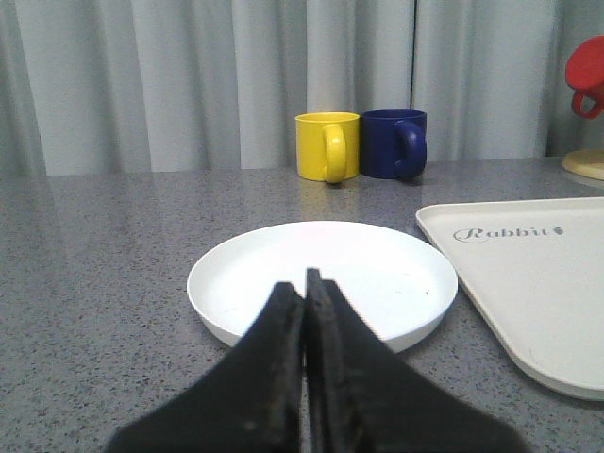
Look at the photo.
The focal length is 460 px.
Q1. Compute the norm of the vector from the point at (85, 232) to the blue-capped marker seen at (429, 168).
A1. Blue-capped marker not visible.

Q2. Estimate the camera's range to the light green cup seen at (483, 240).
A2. Not in view.

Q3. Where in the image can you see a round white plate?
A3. (377, 265)

